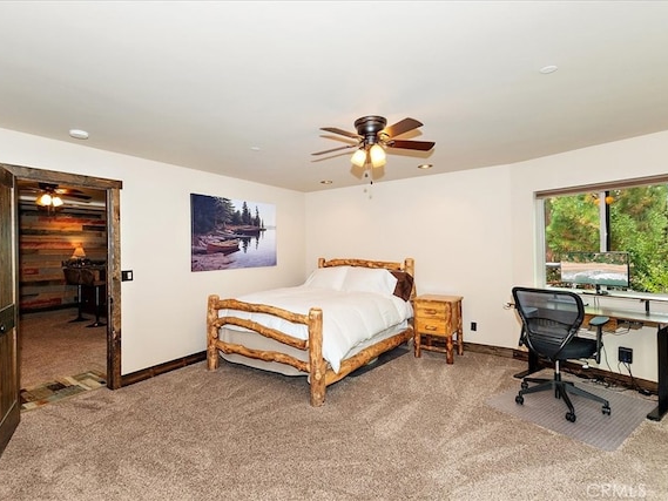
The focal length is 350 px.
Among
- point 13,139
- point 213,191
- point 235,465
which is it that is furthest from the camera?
point 213,191

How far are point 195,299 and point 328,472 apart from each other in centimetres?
289

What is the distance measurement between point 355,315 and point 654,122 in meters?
3.14

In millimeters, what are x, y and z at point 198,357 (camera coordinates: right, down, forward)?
(-1731, 1366, 4361)

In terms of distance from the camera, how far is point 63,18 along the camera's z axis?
149 centimetres

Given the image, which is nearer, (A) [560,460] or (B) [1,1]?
(B) [1,1]

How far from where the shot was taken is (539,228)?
14.0ft

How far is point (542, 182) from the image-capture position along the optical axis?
161 inches

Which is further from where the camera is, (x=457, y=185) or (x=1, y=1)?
(x=457, y=185)

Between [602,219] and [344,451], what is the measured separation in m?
3.61

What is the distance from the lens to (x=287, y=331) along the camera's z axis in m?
3.46

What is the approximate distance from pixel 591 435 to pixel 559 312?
3.03 ft

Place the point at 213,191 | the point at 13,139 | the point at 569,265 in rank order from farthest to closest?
the point at 213,191
the point at 569,265
the point at 13,139

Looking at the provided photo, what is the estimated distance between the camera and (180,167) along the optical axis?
4.18 meters

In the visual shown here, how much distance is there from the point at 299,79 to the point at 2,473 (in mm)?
3130

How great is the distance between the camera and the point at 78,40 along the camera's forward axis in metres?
1.65

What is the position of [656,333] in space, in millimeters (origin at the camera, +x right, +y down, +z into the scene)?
(2933, 760, 3249)

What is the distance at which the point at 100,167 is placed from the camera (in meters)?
3.44

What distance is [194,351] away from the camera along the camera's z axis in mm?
4348

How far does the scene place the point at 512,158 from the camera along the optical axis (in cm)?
411

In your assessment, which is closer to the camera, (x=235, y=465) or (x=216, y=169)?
(x=235, y=465)

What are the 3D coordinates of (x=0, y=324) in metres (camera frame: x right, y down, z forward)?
(-2.35, 0.52, 2.35)

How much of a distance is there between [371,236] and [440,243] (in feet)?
3.57
